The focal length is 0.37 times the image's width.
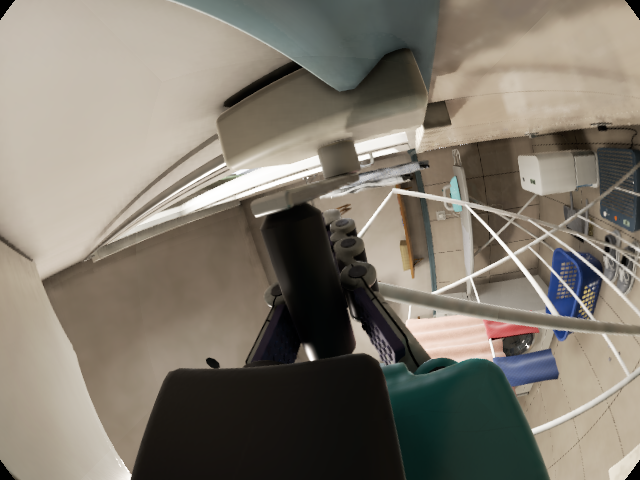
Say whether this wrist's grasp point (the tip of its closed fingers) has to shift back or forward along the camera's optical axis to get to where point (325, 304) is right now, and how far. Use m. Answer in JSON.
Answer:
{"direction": "back", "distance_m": 0.073}

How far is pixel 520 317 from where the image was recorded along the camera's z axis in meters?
0.14

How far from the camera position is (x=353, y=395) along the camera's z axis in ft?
0.06

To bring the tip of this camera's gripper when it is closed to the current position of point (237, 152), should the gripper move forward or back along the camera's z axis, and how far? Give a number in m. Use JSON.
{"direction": "back", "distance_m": 0.029}

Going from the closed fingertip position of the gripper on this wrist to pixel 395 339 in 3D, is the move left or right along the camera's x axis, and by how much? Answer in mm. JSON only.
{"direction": "right", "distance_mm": 21}

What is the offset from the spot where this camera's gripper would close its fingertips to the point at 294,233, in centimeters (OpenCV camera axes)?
(-0.9, -0.2, -7.9)

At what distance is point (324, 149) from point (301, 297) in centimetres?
9.1

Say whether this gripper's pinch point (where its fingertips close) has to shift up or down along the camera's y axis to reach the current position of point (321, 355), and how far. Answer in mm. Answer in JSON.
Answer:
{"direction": "down", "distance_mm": 45}

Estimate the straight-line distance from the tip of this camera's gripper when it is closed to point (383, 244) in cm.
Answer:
221.1

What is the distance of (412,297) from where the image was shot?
177mm

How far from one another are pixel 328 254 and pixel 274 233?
19mm

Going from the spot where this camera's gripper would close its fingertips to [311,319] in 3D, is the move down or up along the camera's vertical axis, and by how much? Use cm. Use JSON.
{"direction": "down", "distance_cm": 2.8}

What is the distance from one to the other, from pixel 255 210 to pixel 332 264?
0.103 ft

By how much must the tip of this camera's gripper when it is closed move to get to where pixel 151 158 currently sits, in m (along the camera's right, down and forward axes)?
(-0.143, -0.068, 0.004)

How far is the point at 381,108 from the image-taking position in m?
0.09

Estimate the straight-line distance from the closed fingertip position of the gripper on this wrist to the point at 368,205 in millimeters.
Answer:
2128

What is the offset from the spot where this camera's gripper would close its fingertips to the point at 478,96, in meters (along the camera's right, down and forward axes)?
(0.182, -0.166, 0.041)

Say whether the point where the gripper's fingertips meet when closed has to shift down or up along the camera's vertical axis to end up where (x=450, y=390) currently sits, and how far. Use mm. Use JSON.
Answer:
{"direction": "down", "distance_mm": 27}

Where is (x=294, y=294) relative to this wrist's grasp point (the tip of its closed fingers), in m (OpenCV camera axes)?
(-0.009, 0.019, -0.074)

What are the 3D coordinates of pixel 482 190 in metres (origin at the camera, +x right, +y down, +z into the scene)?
(1.454, -0.443, 1.712)
